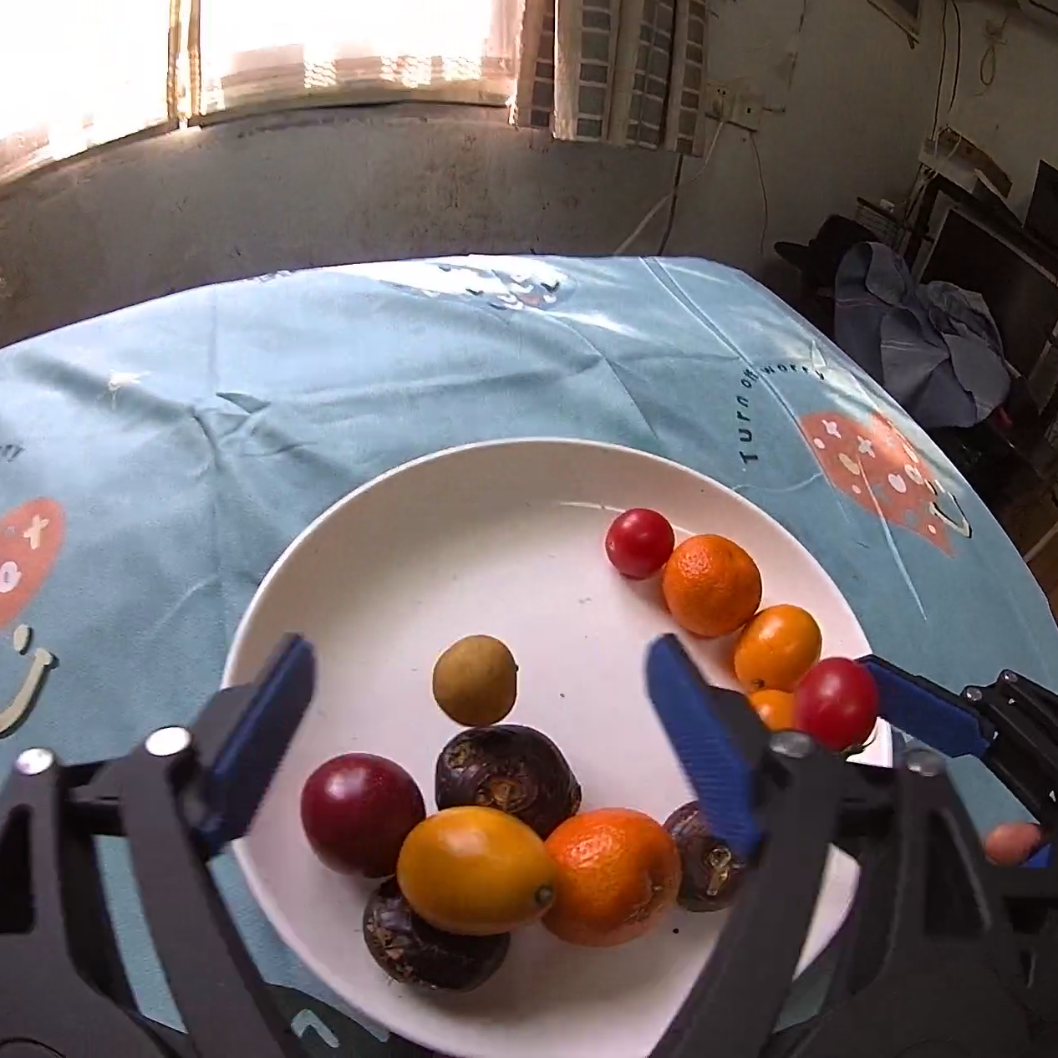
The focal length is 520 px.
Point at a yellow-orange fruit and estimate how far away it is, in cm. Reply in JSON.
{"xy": [475, 871], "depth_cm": 9.6}
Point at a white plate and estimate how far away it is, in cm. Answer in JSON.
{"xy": [395, 541], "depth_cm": 21.2}
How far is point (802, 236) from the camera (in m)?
0.960
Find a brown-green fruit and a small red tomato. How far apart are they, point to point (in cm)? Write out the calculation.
Brown-green fruit: at (475, 679), depth ≈ 13.8 cm
Small red tomato: at (639, 542), depth ≈ 21.0 cm
Offset across the image ≈ 7.6 cm
Depth offset = 21.0 − 13.8 = 7.2 cm
Distance = √(offset across the image² + depth offset²) = √(7.6² + 7.2²) = 10.5 cm
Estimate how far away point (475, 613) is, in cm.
20.6
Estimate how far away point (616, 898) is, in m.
0.101
